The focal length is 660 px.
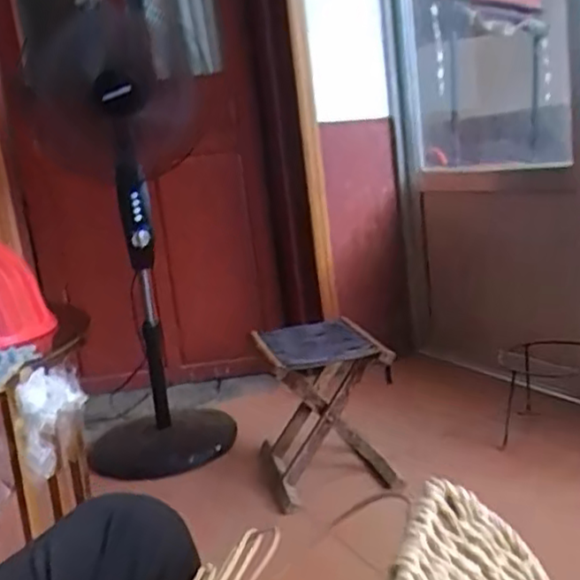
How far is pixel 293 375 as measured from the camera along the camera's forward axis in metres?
1.373

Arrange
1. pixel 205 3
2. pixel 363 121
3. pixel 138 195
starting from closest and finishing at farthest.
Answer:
pixel 138 195, pixel 205 3, pixel 363 121

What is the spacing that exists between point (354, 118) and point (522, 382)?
2.833 ft

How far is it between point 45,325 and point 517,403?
1121 millimetres

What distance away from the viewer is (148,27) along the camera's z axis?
5.275ft

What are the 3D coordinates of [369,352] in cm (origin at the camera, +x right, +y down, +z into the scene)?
(16.0, 12.6, 133.6)

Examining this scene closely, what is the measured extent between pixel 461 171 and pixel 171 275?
95.9 centimetres

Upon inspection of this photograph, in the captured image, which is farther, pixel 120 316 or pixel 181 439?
pixel 120 316

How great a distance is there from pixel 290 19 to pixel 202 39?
0.967 ft

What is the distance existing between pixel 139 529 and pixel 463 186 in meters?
1.767

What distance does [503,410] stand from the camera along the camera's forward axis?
1607 mm

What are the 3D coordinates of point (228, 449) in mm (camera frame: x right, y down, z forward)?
(-148, 385, 1601)

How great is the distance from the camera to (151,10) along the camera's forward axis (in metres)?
1.567

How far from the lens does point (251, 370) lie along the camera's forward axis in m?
2.036

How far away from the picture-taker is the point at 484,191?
1962 mm

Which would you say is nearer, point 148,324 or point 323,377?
point 323,377

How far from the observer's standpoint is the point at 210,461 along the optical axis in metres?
1.580

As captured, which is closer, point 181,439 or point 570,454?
point 570,454

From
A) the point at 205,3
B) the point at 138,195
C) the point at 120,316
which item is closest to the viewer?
the point at 138,195

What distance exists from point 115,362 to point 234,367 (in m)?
0.374

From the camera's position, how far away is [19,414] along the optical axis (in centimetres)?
94.2

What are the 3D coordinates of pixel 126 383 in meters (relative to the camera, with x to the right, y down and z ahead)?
(-0.509, 0.291, 2.071)

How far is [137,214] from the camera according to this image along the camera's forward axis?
1475 millimetres
